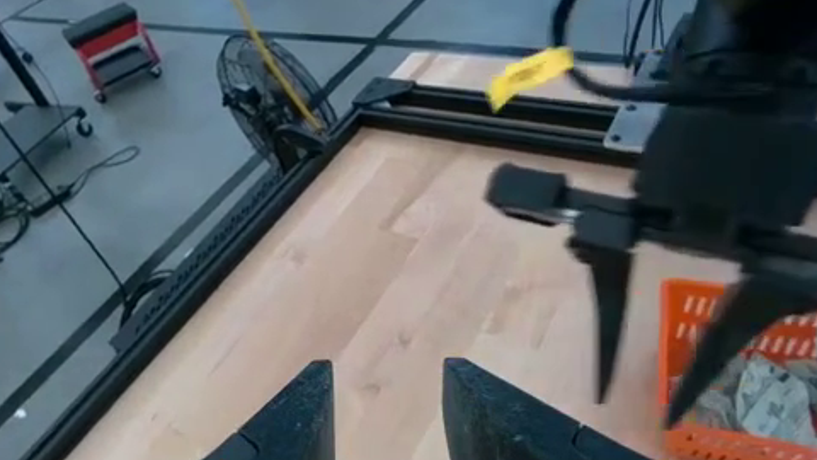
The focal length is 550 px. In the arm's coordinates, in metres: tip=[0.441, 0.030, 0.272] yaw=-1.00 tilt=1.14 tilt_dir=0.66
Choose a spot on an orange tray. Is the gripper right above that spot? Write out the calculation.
Orange tray: at (765, 455)
Spot straight below the gripper: below the picture
Offset right in the picture ~ 0.190 m
Offset up in the picture ~ 0.081 m
Picture right, in the arm's axes = (cos(yaw), sin(yaw)) = (cos(-1.00), sin(-1.00)) = (0.540, -0.841)
Picture up, in the arm's axes = (-sin(yaw), cos(yaw)) = (0.841, 0.540)
Move = offset right * picture right + offset up * picture up = 0.190 * (0.540, -0.841) + 0.081 * (0.841, 0.540) = (0.171, -0.116) m
Goal = tip + move = (0.441, 0.030) + (0.171, -0.116) = (0.612, -0.086) m
Distance to move = sqrt(0.171**2 + (-0.116)**2) = 0.207 m
Lined up (within 0.02 m)? 0.207 >= 0.02, so no
